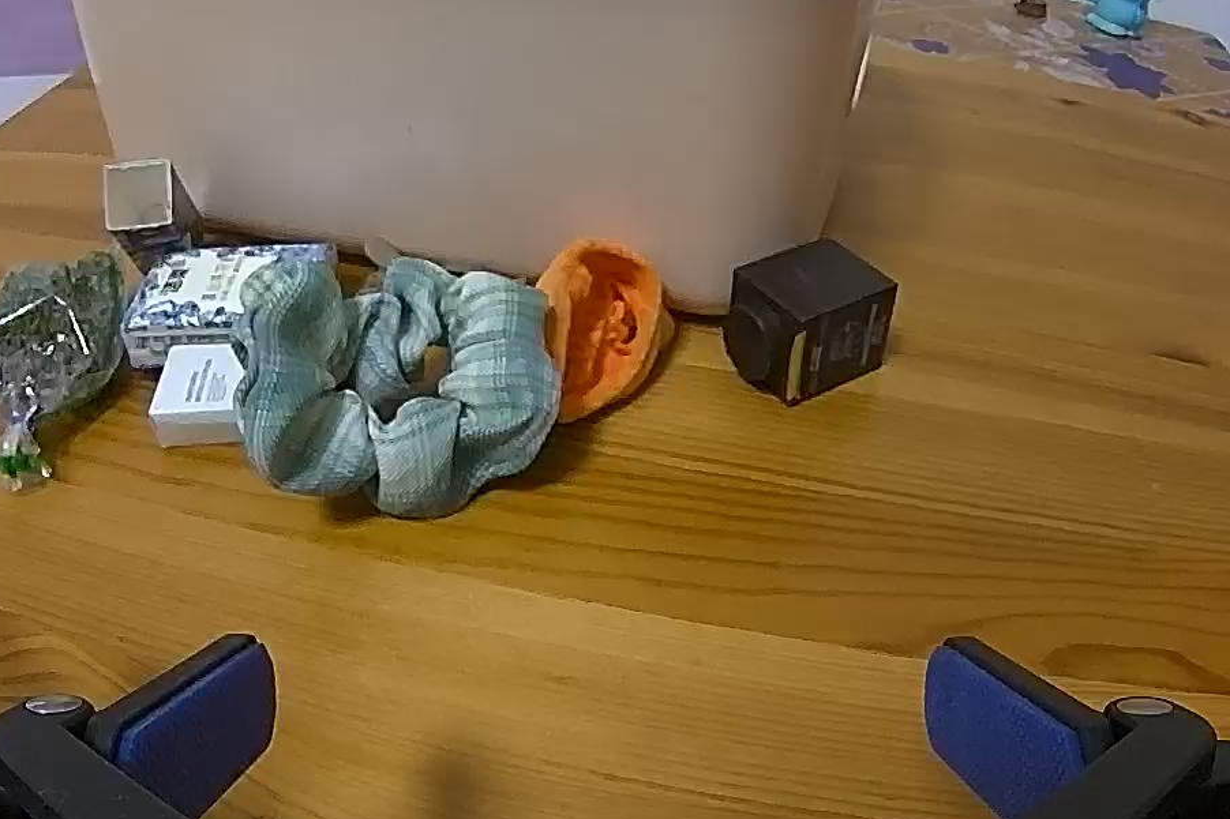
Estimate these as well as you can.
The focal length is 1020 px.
[request] Taking the white box @ column 192, row 404 as the reference point, is the dark cube @ column 813, row 311 to the right or to the left in the picture?
Options: right | left
[reply] right
[request] Is the 3.4 inches opening of the gripper too small for the dark cube @ column 813, row 311?
Options: Yes | No
[reply] No
